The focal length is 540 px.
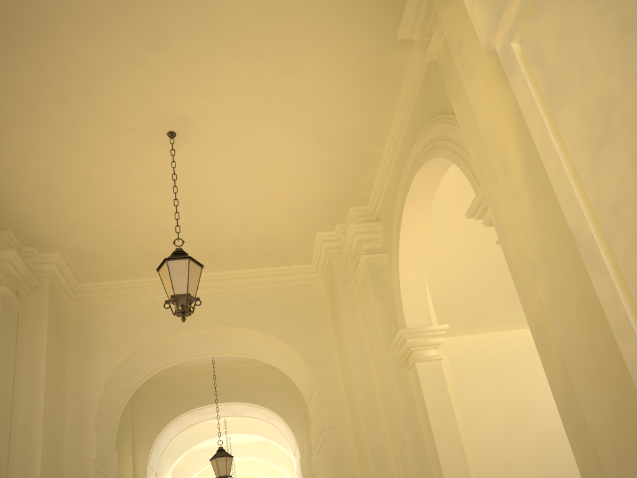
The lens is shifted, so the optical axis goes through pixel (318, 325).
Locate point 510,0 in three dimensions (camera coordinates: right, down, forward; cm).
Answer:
(81, -138, 231)

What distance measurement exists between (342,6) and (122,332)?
6.18 m

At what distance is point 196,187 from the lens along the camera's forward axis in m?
7.58

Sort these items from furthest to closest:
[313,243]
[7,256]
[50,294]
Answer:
[313,243] > [50,294] > [7,256]

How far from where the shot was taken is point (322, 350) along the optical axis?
374 inches

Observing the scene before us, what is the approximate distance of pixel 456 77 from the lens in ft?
15.4

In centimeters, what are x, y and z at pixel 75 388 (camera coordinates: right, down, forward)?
(-392, 101, 879)

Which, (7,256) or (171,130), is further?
(7,256)

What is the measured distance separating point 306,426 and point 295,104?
8.65 m

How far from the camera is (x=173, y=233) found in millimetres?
8481

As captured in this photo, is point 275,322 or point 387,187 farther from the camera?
point 275,322

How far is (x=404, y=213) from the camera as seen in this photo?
23.2ft

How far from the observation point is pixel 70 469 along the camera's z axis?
8.26 meters

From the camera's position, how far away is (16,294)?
808 cm

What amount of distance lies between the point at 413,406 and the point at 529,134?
4.80 meters

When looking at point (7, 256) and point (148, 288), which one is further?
point (148, 288)

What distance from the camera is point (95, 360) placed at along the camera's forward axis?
355 inches

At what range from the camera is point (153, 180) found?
733 centimetres

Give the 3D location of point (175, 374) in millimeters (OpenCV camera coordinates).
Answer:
(-3598, 1230, 13669)

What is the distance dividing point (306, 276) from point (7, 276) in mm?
4761

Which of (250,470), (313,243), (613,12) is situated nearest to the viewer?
(613,12)

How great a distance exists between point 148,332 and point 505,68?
7929 mm

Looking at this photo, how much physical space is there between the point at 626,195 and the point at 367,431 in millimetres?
6467
